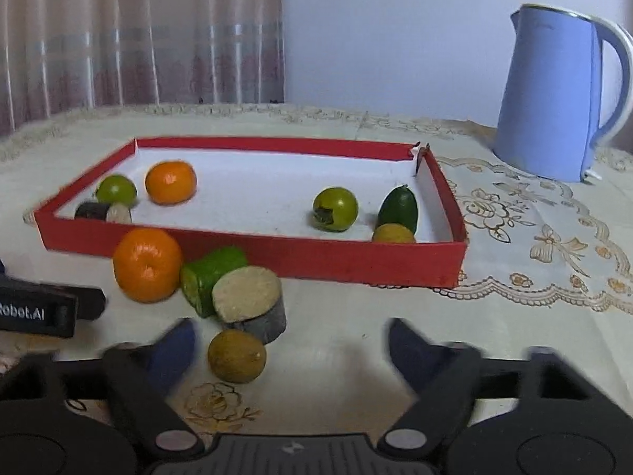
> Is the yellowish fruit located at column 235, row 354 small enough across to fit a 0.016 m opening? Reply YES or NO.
NO
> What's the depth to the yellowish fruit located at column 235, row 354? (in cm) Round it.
Depth: 17 cm.
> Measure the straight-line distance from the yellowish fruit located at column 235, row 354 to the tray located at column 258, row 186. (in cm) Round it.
Somewhere around 22 cm.
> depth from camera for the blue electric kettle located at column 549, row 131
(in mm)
That's 408 mm.
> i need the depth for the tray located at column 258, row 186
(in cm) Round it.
37 cm or so.
